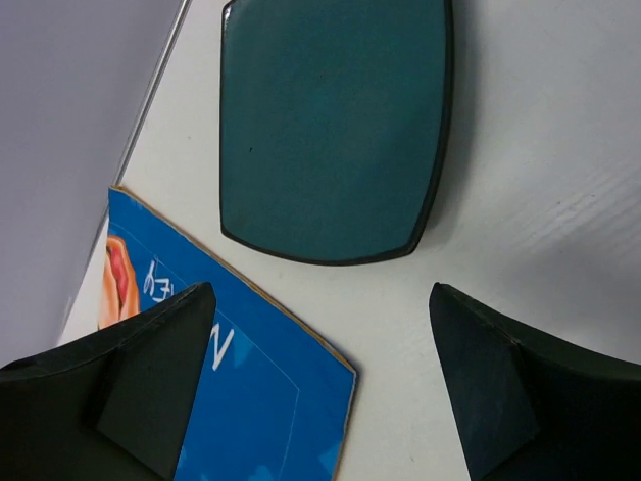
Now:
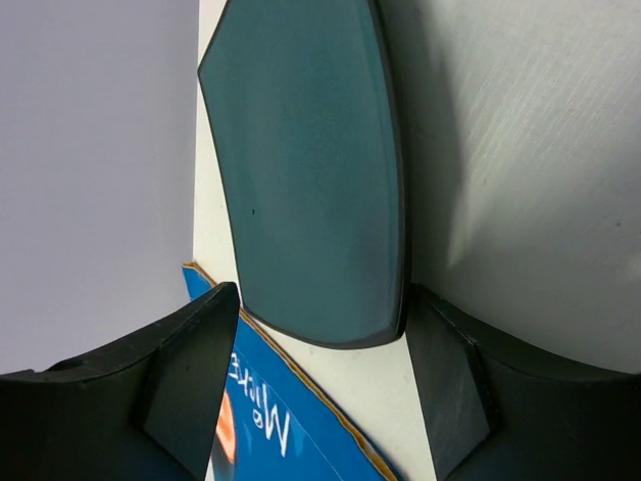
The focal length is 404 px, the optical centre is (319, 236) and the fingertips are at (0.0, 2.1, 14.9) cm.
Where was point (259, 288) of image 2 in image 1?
[245, 216]
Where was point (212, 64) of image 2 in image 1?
[241, 19]
